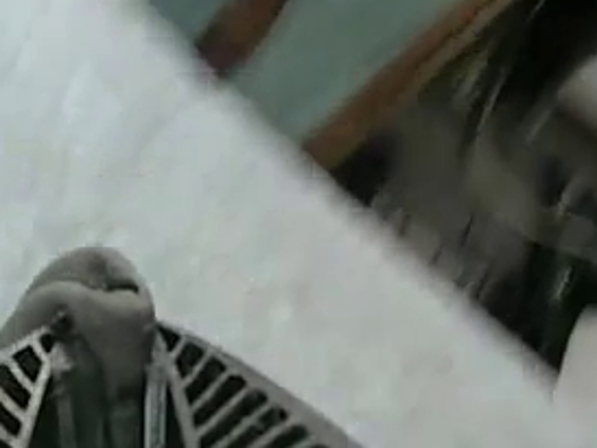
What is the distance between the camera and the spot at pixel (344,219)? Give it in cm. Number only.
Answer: 53.1
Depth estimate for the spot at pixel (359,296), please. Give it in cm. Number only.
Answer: 51.7
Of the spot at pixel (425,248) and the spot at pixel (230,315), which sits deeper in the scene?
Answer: spot at pixel (425,248)
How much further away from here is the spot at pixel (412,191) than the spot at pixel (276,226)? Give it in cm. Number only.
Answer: 98.9
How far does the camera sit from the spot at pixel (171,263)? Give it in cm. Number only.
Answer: 46.6
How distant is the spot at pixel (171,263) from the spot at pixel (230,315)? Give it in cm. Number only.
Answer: 3.7
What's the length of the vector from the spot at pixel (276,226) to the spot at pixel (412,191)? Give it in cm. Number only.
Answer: 100.6
